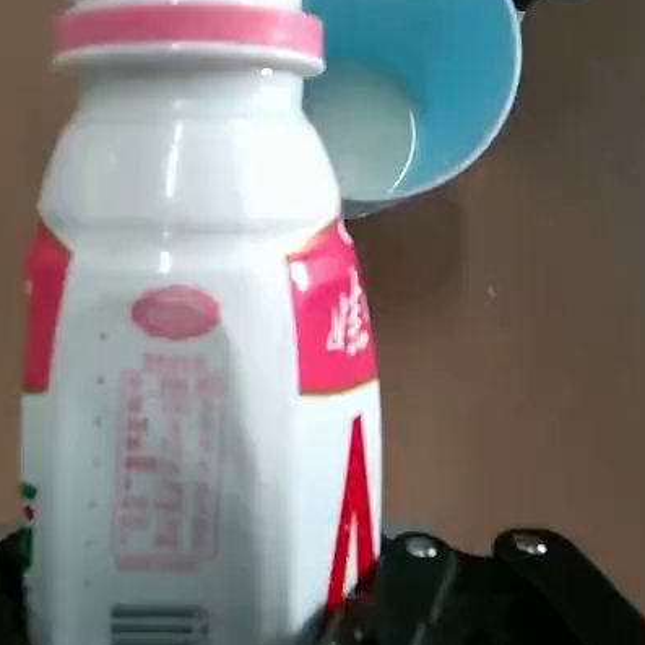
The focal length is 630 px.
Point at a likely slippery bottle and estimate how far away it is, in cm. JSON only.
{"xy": [202, 402], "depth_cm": 8.4}
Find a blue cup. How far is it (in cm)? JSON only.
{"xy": [410, 101], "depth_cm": 22.6}
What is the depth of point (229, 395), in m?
0.084
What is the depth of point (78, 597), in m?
0.086
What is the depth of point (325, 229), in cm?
9.3
